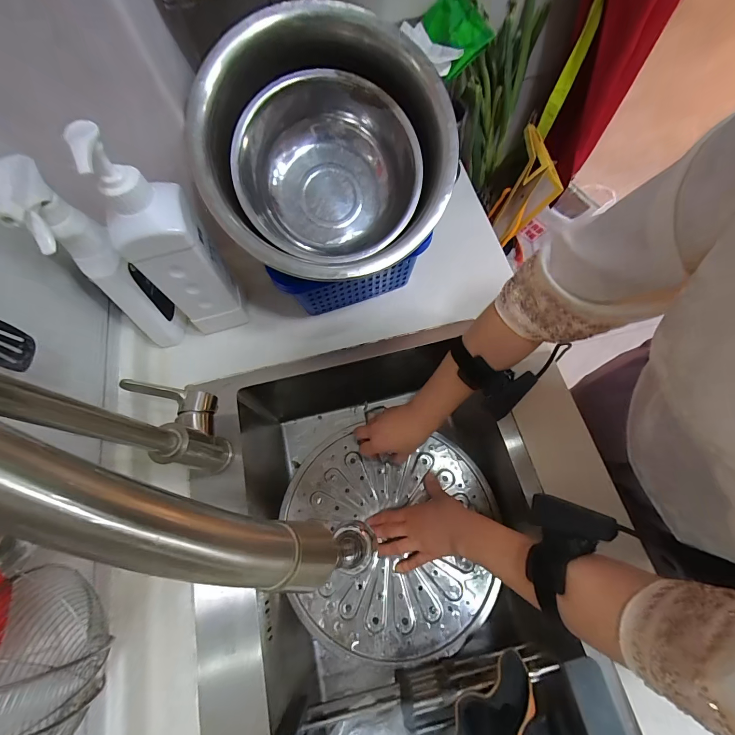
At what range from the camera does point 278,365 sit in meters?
0.519

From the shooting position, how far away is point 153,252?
1.214 feet

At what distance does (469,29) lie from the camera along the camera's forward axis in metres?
0.461

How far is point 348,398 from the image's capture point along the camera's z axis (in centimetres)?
65.4

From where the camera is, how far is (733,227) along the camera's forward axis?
0.631ft

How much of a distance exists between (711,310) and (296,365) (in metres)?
0.446

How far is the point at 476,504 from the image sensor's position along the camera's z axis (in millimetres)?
530

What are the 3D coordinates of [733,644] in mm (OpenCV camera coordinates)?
(212, 161, 198)

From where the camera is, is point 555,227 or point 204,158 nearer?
point 204,158

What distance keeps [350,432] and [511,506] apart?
0.277 meters

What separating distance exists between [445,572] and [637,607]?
28.4 centimetres

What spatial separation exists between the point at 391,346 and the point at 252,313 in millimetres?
223

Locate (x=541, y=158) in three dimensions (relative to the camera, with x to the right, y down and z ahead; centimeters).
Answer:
(27.9, -33.6, 54.8)

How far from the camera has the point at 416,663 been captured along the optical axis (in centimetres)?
45.0

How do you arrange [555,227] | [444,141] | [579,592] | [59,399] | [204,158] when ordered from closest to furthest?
[59,399] → [579,592] → [204,158] → [444,141] → [555,227]

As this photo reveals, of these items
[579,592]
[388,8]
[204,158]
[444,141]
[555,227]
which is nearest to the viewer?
[579,592]

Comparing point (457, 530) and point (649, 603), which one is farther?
point (457, 530)

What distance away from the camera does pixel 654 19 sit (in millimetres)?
479

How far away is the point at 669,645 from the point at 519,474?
0.725 ft

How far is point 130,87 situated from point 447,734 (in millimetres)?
782

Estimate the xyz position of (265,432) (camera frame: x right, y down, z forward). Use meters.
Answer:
(-0.191, 0.122, 0.639)

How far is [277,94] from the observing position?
397mm

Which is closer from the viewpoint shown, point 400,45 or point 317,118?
point 400,45
